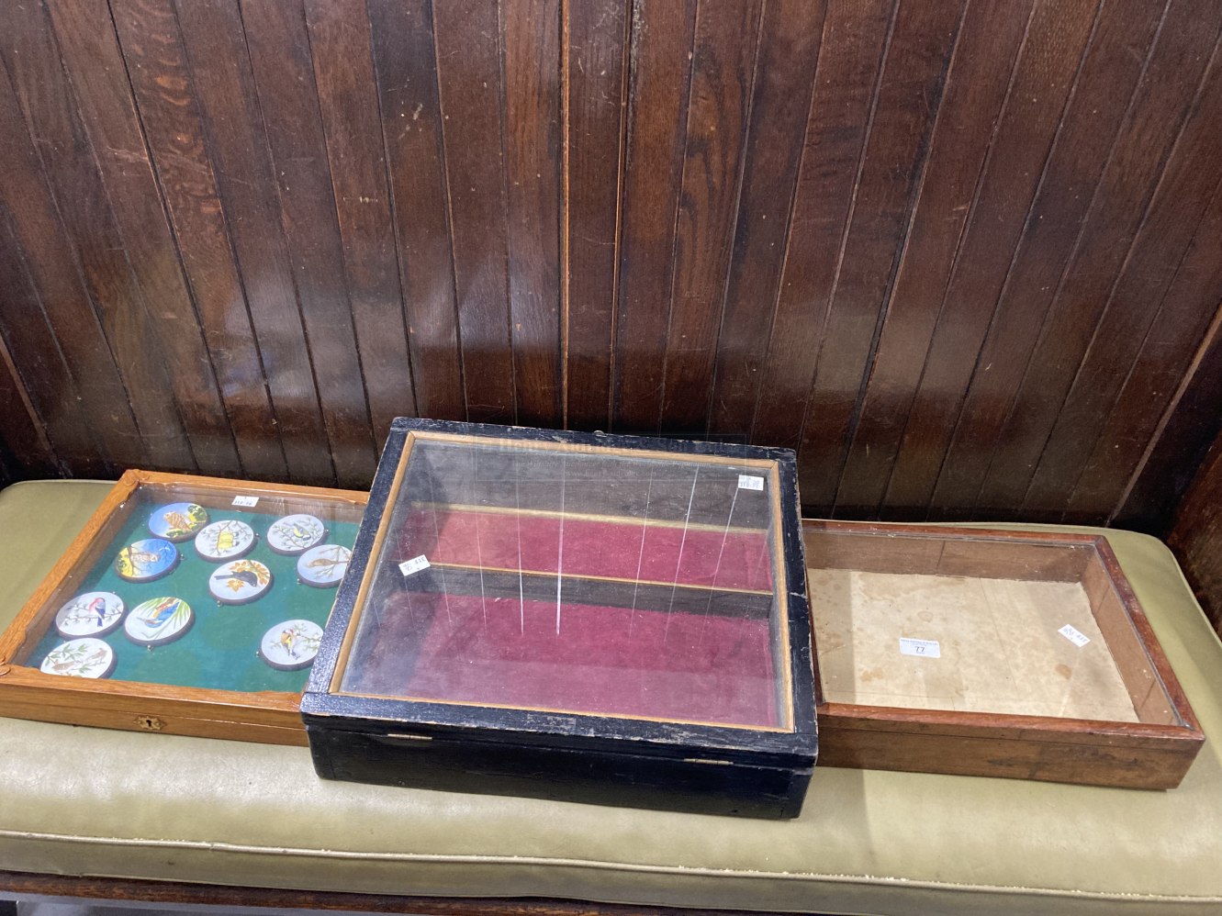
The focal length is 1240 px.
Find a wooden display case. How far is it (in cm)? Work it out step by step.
Position in the image: (573, 621)
Edges: (335, 610), (808, 632)
Size in pixels = √((808 − 335)² + (632 − 610)²) = 474 px
Physical size ≈ 49.0 cm
Distance from the camera = focal length × physical size / size in pixels = 1240 × 49.0 / 474 = 128.2 cm
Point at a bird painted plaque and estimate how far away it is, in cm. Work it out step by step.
Position in the image: (81, 658)
Edges: (43, 661), (114, 657)
Size in pixels = √((114 − 43)² + (661 − 657)²) = 71 px
Physical size ≈ 7.4 cm
Distance from the camera = focal length × physical size / size in pixels = 1240 × 7.4 / 71 = 129.2 cm
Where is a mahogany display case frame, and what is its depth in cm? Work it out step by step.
Position in the image: (986, 730)
Edges: (814, 590), (1203, 741)
Size in pixels = √((1203 − 814)² + (741 − 590)²) = 417 px
Physical size ≈ 43.1 cm
Distance from the camera = focal length × physical size / size in pixels = 1240 × 43.1 / 417 = 128.2 cm
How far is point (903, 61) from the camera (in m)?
1.222
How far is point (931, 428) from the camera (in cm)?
149.7
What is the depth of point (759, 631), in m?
1.284
